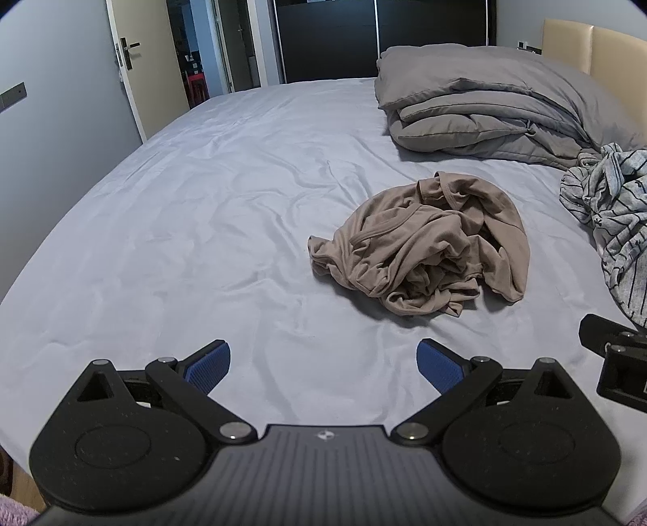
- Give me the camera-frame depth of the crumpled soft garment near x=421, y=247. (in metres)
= 0.277
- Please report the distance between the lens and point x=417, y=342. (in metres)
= 0.282
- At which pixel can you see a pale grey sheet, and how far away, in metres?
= x=202, y=227, 0.455m
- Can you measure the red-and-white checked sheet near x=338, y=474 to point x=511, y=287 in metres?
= No red-and-white checked sheet visible
